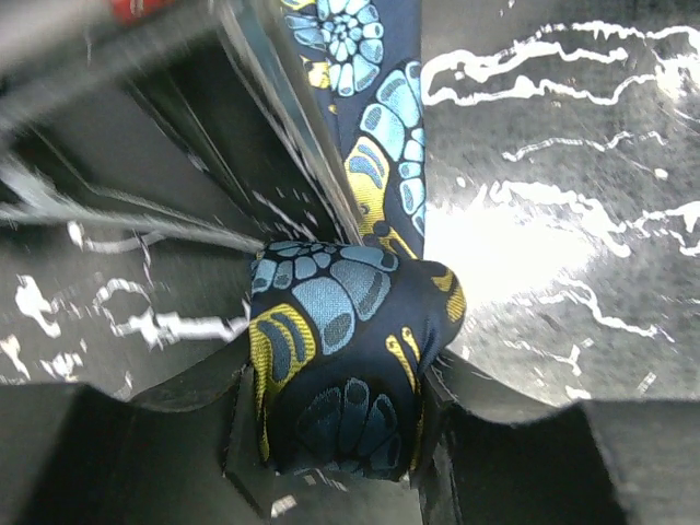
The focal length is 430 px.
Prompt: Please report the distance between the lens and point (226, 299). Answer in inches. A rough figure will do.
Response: About 6 in

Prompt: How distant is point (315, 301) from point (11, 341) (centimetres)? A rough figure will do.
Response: About 13 cm

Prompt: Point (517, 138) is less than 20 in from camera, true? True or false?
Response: True

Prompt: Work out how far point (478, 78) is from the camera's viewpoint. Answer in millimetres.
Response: About 159 mm

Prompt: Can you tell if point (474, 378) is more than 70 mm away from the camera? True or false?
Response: True

